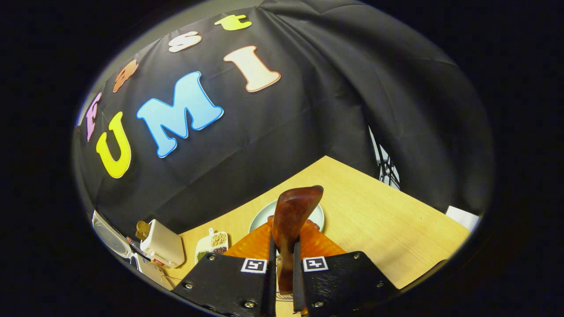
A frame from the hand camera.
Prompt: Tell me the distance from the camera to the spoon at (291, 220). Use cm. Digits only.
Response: 8.7

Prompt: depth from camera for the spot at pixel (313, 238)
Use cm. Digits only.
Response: 9.9

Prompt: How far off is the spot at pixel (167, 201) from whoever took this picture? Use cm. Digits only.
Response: 46.2

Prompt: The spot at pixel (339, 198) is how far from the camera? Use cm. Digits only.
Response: 32.6

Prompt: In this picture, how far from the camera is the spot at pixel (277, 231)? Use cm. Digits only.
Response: 9.3

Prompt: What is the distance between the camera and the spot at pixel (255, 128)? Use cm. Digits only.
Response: 53.8

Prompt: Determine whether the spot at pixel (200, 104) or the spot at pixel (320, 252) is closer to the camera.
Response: spot at pixel (320, 252)

